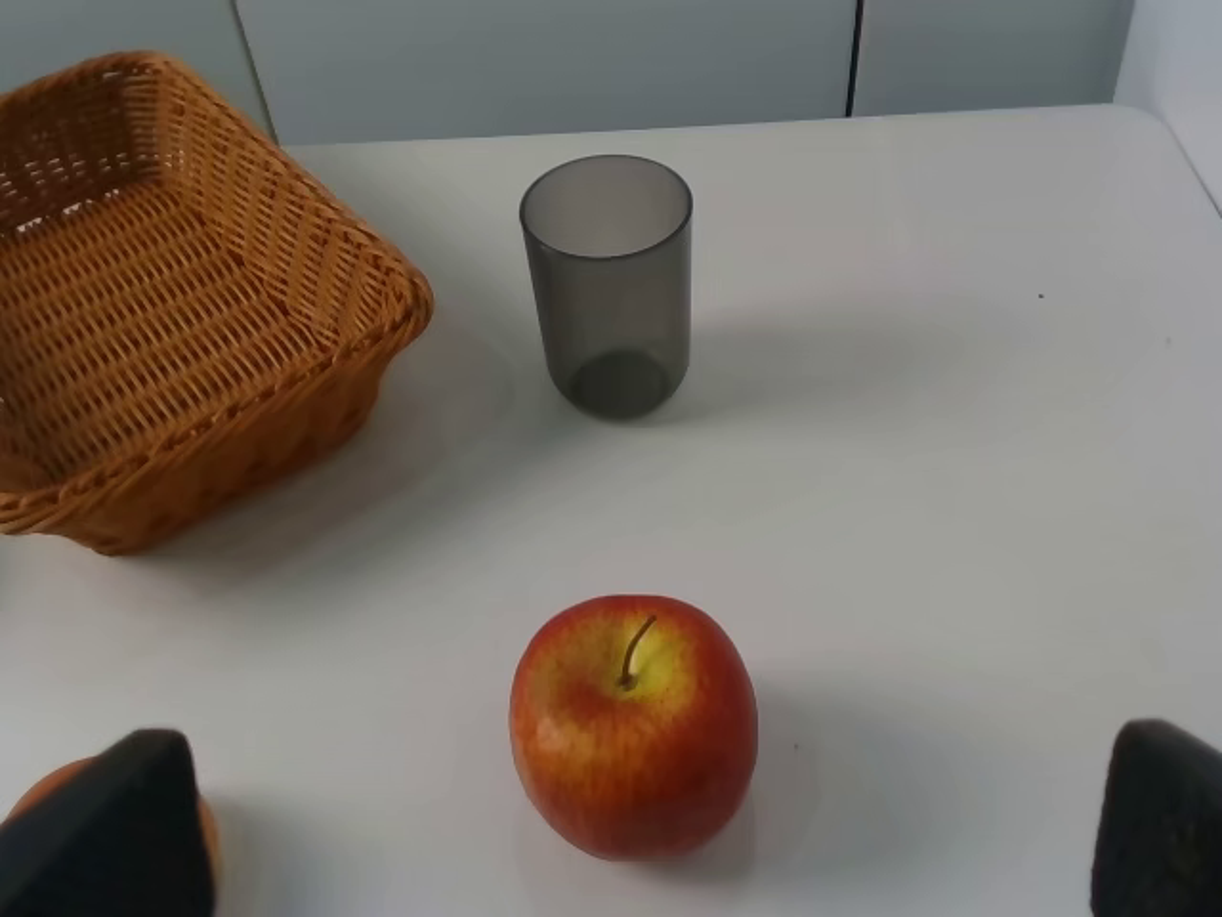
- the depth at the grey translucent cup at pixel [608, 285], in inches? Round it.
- Roughly 18 inches from the viewpoint.
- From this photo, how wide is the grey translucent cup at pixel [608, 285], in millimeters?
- roughly 64 millimeters
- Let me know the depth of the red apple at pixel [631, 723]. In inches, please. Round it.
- 13 inches from the camera.
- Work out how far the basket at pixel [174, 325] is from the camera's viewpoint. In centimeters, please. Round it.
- Its depth is about 56 centimeters.
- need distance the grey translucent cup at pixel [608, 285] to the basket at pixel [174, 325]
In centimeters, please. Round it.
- My estimate is 24 centimeters.
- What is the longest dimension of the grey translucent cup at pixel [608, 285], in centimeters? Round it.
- Around 11 centimeters long.
